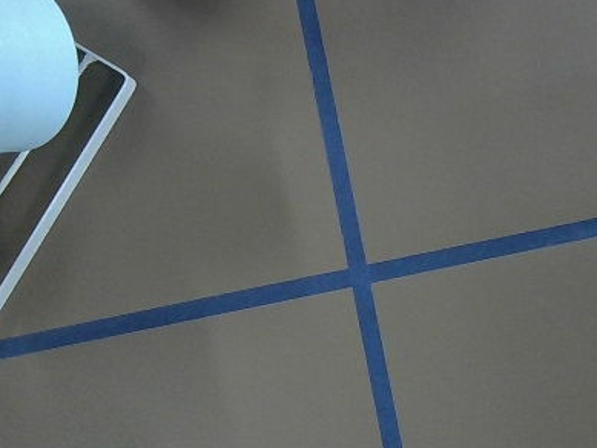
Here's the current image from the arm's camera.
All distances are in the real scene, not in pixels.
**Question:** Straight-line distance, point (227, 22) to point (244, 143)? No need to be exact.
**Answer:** 0.07 m

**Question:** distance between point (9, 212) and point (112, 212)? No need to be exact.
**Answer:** 0.05 m

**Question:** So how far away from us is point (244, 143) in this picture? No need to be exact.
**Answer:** 0.38 m

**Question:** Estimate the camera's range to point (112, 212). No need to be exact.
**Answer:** 0.38 m

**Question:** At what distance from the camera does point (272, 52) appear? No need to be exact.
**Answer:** 0.38 m

